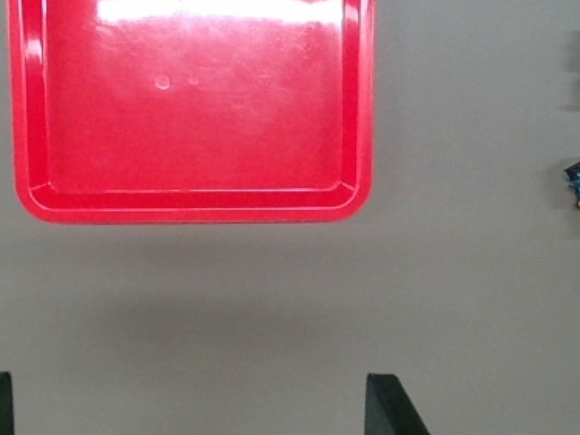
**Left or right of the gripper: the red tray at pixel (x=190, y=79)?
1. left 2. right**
1

